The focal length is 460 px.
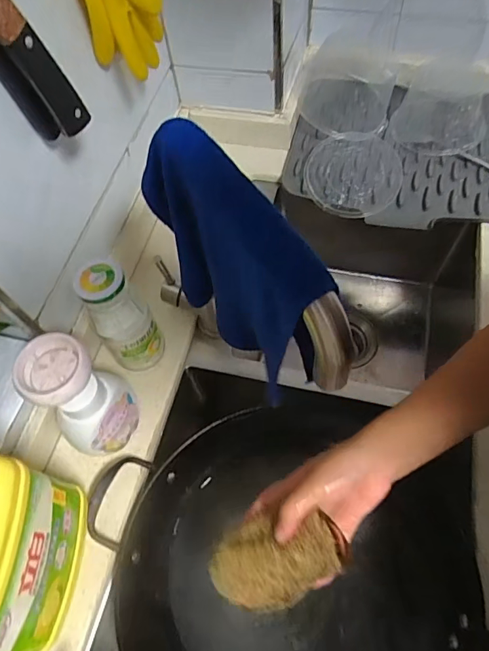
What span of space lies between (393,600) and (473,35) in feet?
2.616

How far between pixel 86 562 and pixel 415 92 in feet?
2.675

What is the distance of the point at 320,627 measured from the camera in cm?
47.7

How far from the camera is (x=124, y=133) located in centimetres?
58.3

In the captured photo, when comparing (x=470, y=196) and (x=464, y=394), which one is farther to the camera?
(x=470, y=196)

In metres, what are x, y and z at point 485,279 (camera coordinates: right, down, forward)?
(0.324, -0.062, 0.613)

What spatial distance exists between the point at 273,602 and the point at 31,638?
204 mm

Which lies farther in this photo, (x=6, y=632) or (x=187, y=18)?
(x=187, y=18)

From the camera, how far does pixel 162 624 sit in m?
0.481

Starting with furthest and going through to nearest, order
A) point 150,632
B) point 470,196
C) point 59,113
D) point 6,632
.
point 470,196
point 150,632
point 59,113
point 6,632

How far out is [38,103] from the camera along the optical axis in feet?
1.251

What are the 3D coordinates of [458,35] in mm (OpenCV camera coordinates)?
(334, -453, 711)

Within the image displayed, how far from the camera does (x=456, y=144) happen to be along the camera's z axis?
700mm

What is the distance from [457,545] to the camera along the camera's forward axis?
483 mm

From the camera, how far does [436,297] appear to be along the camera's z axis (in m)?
0.831

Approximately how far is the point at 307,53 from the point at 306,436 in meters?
0.626

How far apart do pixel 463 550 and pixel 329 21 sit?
0.777 m

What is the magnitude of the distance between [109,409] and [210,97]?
51.7cm

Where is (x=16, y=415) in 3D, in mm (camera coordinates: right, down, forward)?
(-235, 93, 470)

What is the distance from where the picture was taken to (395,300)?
86.0 cm

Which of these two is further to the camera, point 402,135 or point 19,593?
point 402,135

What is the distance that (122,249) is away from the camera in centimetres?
64.1

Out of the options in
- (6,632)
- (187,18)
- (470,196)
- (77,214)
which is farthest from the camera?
(470,196)
